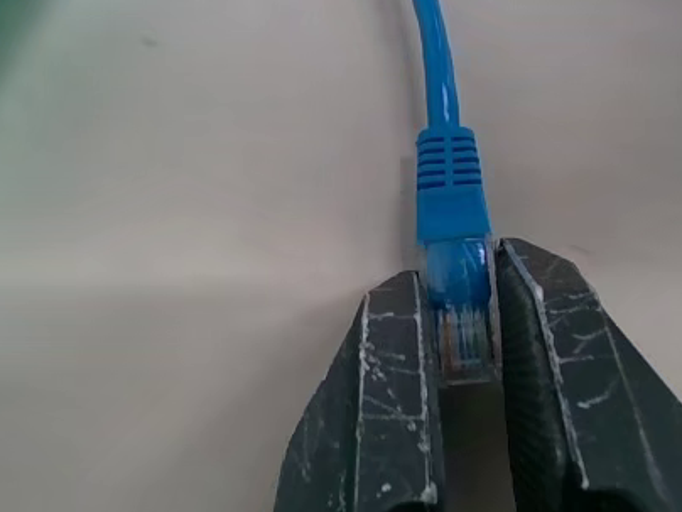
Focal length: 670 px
Find the distance between the spot at (355,326) and the camera. I need it in centimetres. Number only. 7.7
Could you estimate how far the spot at (282,370) is from the camera? I need it in centimetres. Number only. 9.8
What's the distance from my viewpoint to the spot at (262,272)? I need it in centimetres. Number only. 10.7
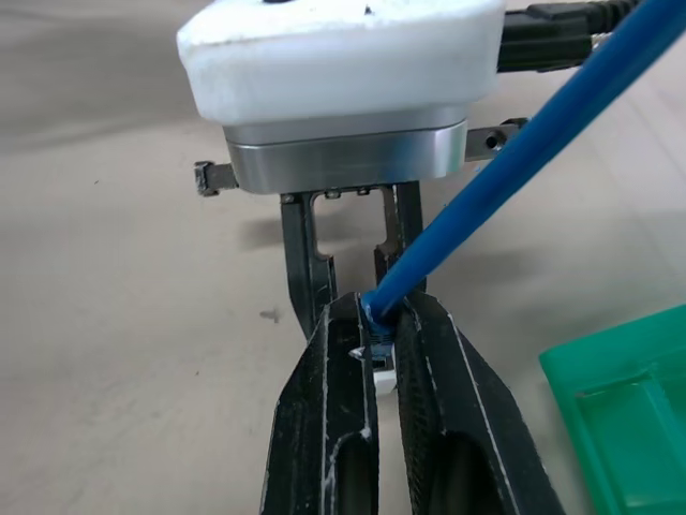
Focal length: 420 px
Find the distance between the spot at (557,303) and the camera. I need it in centimetres. Number only. 16.8
Could you estimate how far the spot at (206,61) is from the camera? I need it in centimetres. Number only. 7.6
What's the distance from my viewpoint to the spot at (289,64)? I need it in centimetres. Number only. 7.5
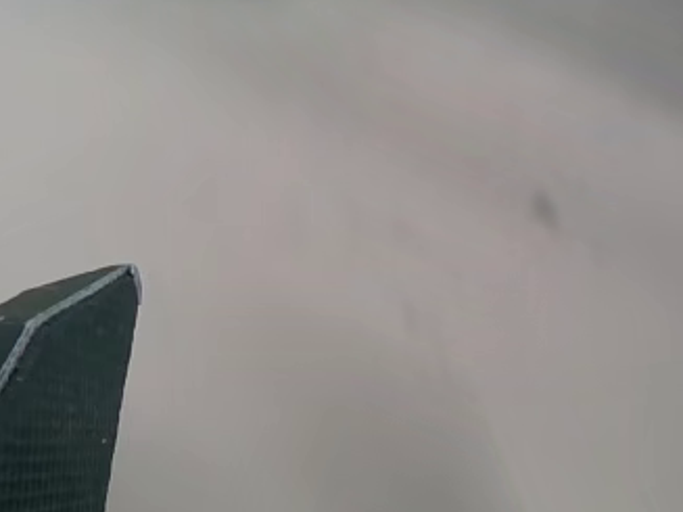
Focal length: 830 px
Find the distance between the spot at (414,287) and the camera. I need it in centimetres. Number only. 17.5
Could you estimate how far the spot at (414,341) is from the camera? I need it in centimetres. Number only. 16.2
What's the distance from my viewpoint to the spot at (458,276)? I need it in centimetres. Number only. 18.0
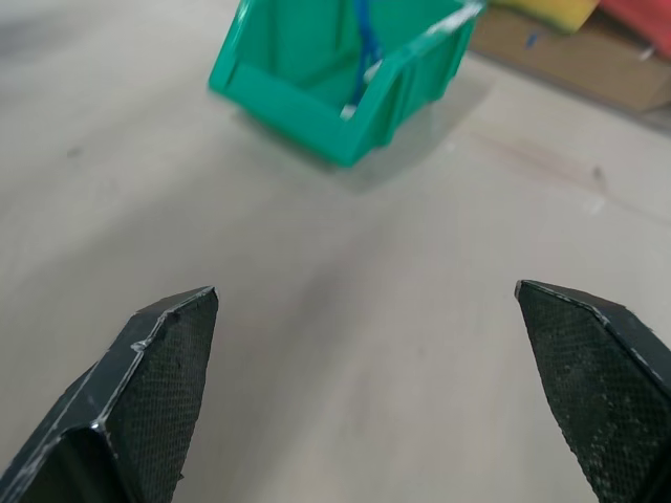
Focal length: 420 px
Find the distance between the spot at (188,137) and the camera. I need it in centimetres. Number only. 28.2
Could you estimate how far the spot at (392,301) is from the camera? I need it in centimetres. Number only. 22.0
What's the distance from my viewpoint to the spot at (214,141)? I need it in centimetres. Number only. 28.3
